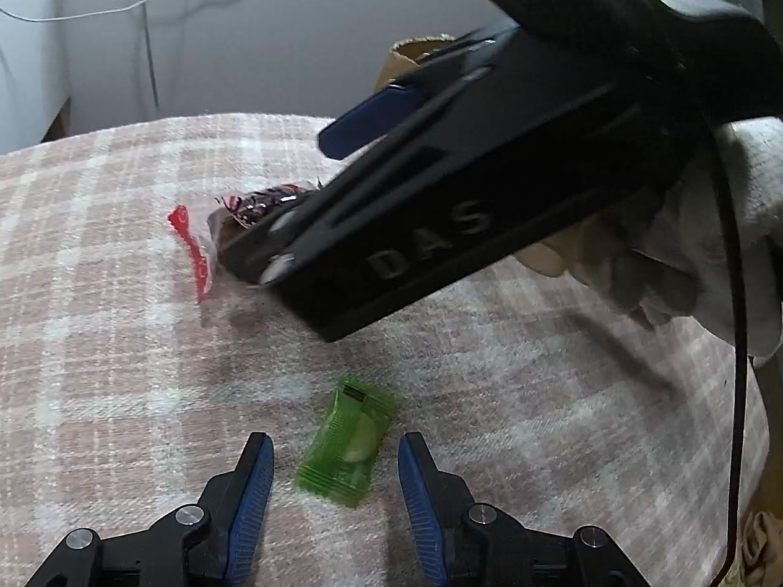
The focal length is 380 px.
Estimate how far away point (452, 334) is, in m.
0.171
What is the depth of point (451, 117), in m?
0.048
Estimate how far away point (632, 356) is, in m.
0.201
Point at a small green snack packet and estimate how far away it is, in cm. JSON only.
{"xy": [338, 464], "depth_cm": 12.8}
